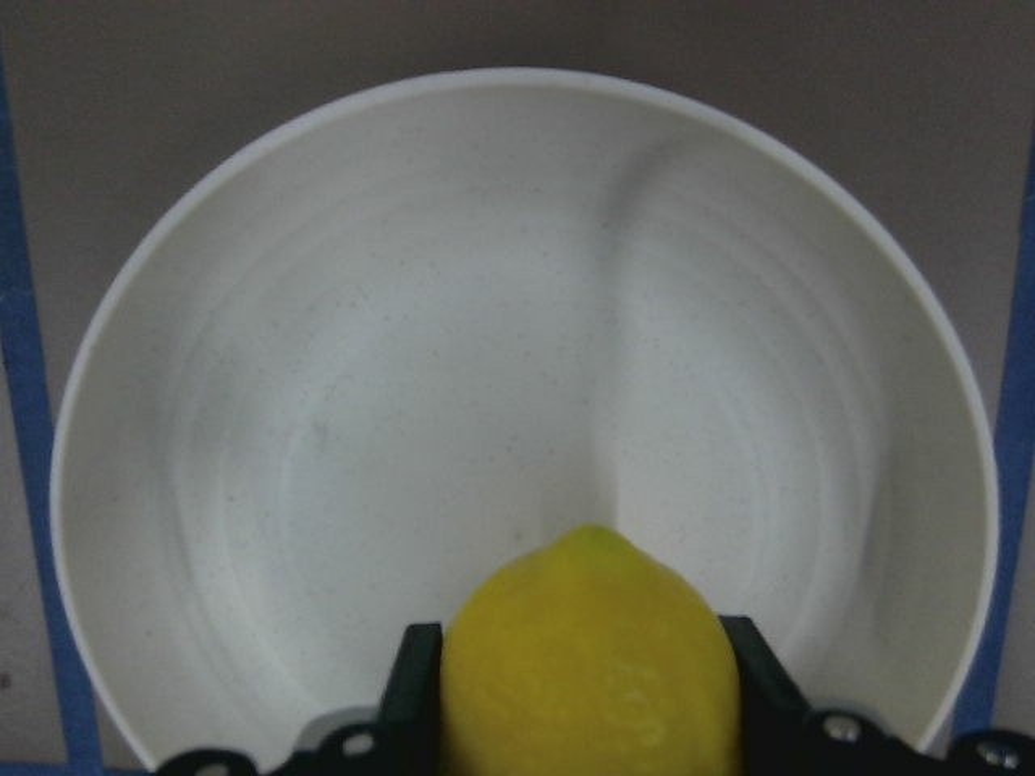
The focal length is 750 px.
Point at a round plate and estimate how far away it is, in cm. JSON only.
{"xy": [476, 314], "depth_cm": 16.9}
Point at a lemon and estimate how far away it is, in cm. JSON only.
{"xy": [591, 663], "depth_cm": 12.2}
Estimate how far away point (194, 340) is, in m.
0.164
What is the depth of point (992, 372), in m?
0.171
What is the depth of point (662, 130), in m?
0.142
